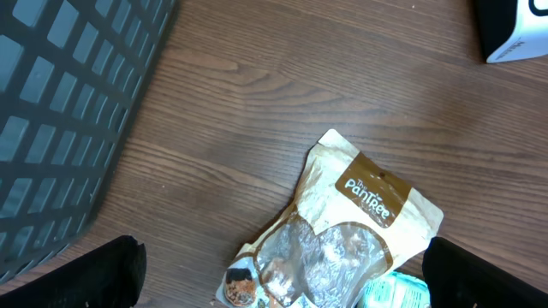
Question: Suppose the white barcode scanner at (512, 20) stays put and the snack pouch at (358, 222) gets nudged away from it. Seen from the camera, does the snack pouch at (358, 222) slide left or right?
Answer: left

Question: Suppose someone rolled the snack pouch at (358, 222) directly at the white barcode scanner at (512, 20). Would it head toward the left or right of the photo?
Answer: right

